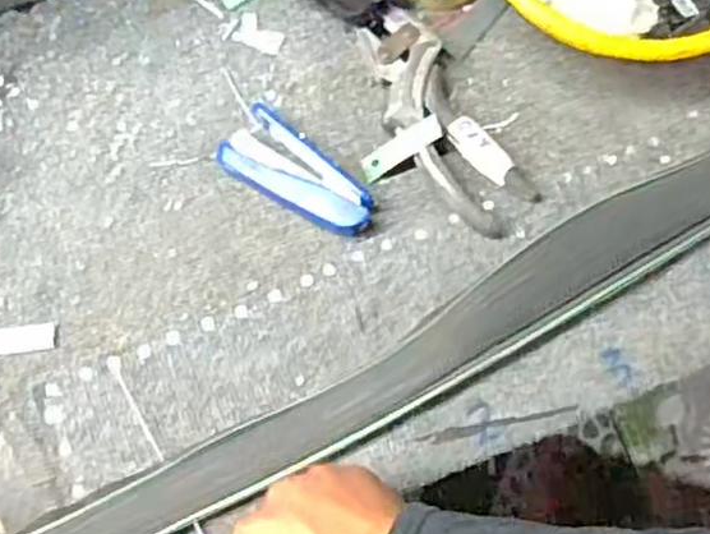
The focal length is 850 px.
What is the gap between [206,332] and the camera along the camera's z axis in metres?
0.591

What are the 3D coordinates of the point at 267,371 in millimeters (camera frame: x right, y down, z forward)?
(-59, 70, 584)

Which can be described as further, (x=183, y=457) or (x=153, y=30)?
(x=153, y=30)

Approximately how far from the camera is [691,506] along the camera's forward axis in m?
1.427

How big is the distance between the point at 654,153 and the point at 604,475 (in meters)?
0.988

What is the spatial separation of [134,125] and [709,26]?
1.327 ft

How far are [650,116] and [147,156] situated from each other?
0.359 metres

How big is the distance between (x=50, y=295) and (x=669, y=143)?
0.445 meters

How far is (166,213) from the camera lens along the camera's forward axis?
0.608m

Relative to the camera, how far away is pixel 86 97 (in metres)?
0.624

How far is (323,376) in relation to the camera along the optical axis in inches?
22.87

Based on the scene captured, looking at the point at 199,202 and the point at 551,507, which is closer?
the point at 199,202

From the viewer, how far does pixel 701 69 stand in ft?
1.981

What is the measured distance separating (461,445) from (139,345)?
22.8 centimetres

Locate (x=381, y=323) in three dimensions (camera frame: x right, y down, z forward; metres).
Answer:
(0.018, 0.039, 0.586)

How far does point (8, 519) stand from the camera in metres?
0.573

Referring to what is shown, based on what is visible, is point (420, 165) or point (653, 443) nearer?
point (420, 165)

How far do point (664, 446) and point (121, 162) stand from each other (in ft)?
3.780

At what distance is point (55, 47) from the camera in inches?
24.77

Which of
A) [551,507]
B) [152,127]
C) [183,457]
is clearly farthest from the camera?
[551,507]

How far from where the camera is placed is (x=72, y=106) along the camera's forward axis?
0.624 m

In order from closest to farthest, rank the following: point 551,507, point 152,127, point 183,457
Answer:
1. point 183,457
2. point 152,127
3. point 551,507

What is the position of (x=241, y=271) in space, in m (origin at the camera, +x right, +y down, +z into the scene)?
(-0.078, 0.003, 0.599)
